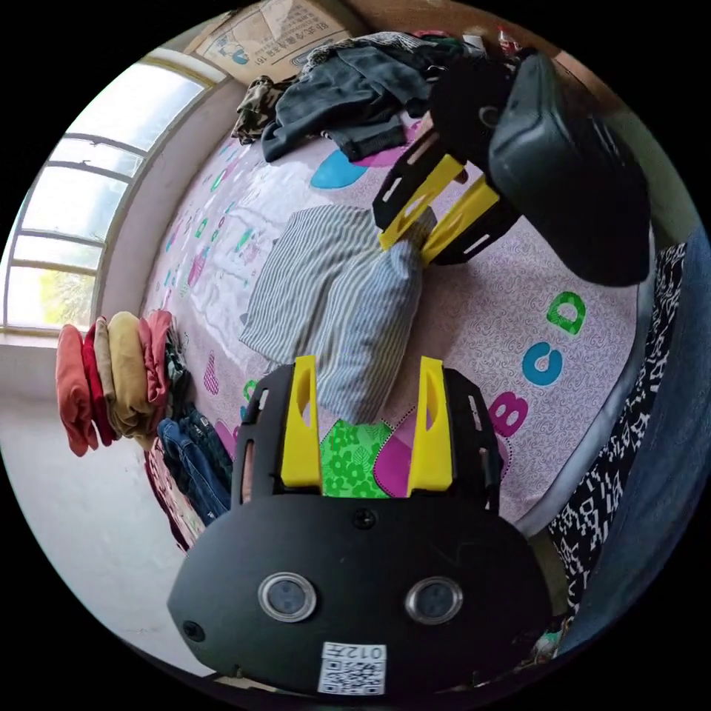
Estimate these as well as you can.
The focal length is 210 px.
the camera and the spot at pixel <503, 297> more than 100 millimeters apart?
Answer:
Yes.
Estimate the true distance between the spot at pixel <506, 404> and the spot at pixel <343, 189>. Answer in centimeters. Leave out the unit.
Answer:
40.5
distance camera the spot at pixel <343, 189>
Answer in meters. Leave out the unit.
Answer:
0.294
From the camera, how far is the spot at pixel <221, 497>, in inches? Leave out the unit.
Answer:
12.3
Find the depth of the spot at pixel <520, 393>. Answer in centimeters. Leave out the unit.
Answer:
17.4
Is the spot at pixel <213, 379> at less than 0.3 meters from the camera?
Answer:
No.
